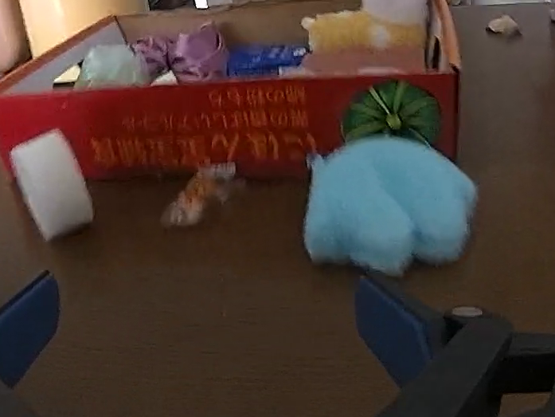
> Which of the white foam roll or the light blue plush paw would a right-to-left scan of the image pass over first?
The light blue plush paw.
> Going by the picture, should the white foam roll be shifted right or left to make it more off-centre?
Left.
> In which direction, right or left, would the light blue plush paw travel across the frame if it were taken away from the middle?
Right.
